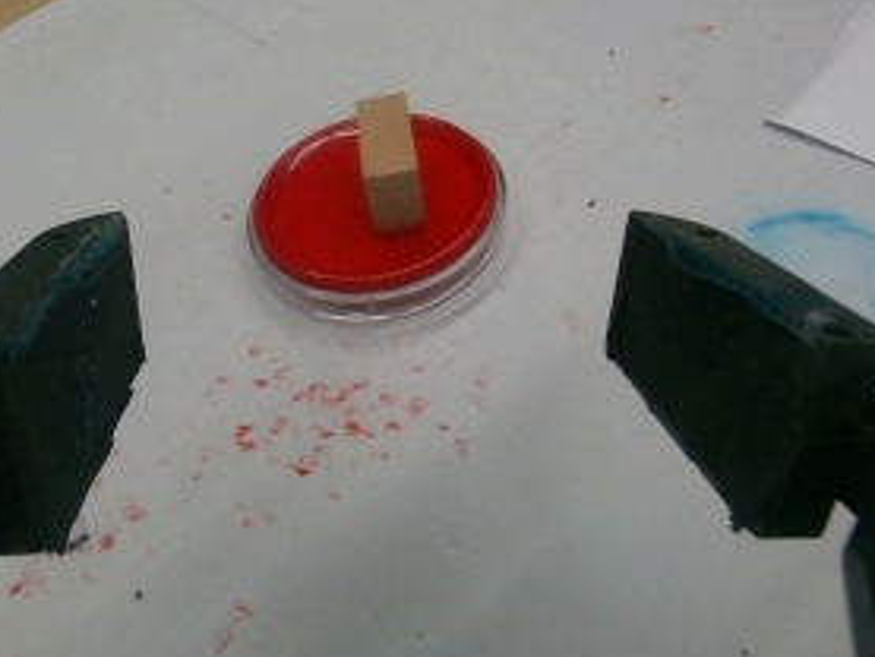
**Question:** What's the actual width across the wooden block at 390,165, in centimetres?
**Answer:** 1.4 cm

